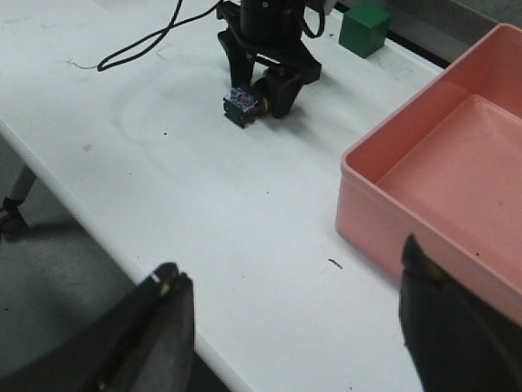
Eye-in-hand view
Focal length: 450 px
Prompt: Am I, at my fingertips, closer than 90 centimetres to the pink bin at (471, 170)? Reply YES or NO.
Response: YES

